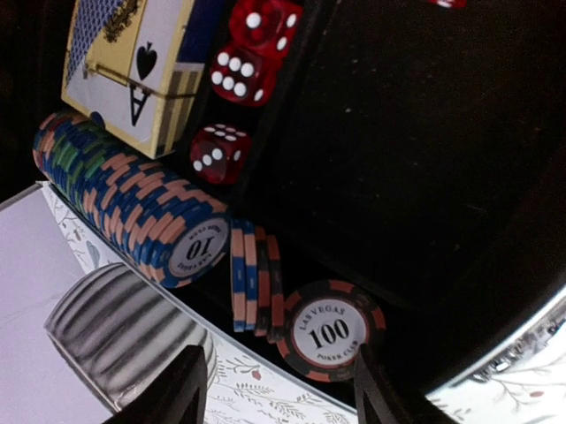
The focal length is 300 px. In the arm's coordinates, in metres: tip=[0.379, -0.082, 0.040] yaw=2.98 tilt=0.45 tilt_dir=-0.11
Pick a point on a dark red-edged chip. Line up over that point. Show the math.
Dark red-edged chip: at (332, 317)
Going straight down, the gripper lands at: (287, 349)
Error right in the picture: about 0.012 m
Error up in the picture: about 0.012 m
Picture right, in the arm's axes = (cos(yaw), sin(yaw)) = (cos(2.98), sin(2.98)) = (-0.987, 0.161)
Picture up, in the arm's axes = (-sin(yaw), cos(yaw)) = (-0.161, -0.987)
Move = error right * picture right + error up * picture up = 0.012 * (-0.987, 0.161) + 0.012 * (-0.161, -0.987) = (-0.014, -0.010) m
Goal = tip + move = (0.379, -0.082) + (-0.014, -0.010) = (0.365, -0.092) m
Length of the move = sqrt((-0.014)^2 + (-0.010)^2) = 0.017 m
Lined up already (within 0.02 m)? 0.017 < 0.02, so yes
